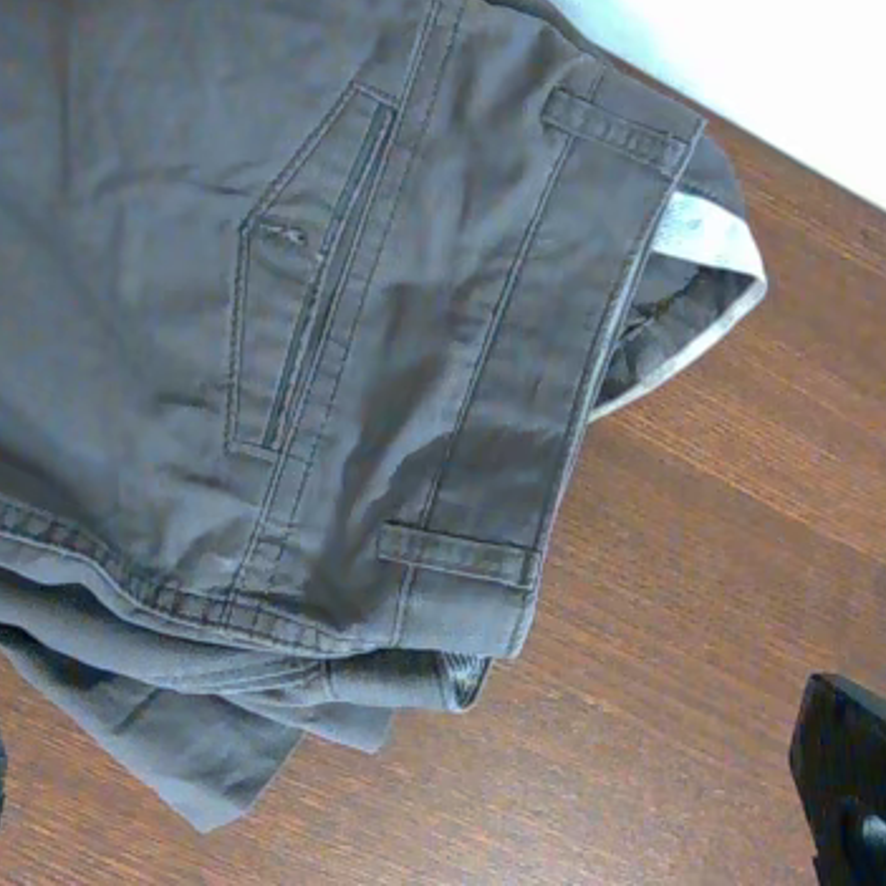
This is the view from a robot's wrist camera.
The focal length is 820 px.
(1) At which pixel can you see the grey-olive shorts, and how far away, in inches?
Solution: x=175, y=357, 9.9 inches
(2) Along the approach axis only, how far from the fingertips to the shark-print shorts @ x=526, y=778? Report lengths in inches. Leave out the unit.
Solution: Not in the image
